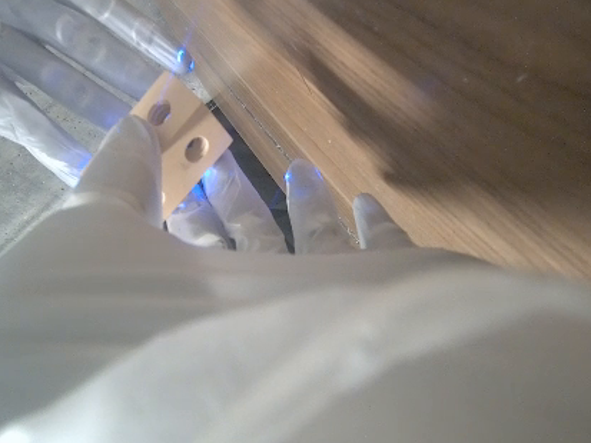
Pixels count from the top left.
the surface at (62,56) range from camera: 17.2 cm
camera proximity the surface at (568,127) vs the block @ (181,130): The surface at (568,127)
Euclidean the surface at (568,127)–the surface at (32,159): 96.9 cm
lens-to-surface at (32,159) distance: 72.7 cm
